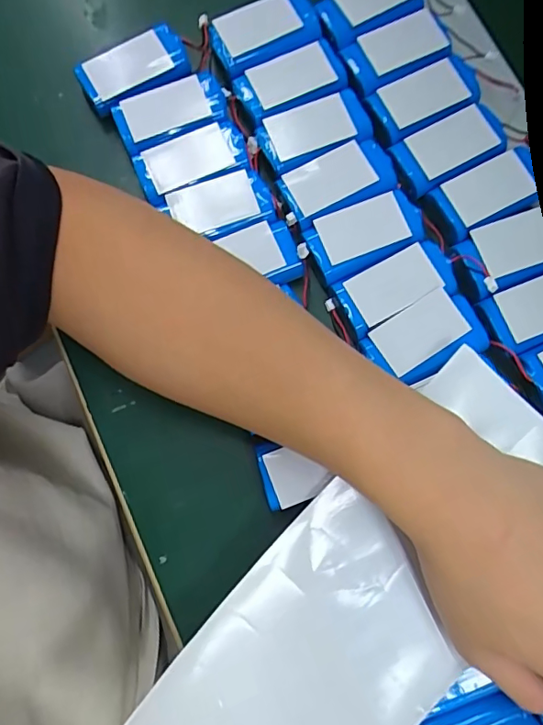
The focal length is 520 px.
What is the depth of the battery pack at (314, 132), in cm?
31.4
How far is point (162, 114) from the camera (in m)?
0.313
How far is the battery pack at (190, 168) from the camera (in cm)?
31.3
